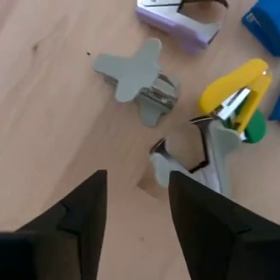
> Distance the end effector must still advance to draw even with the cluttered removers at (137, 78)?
0.038 m
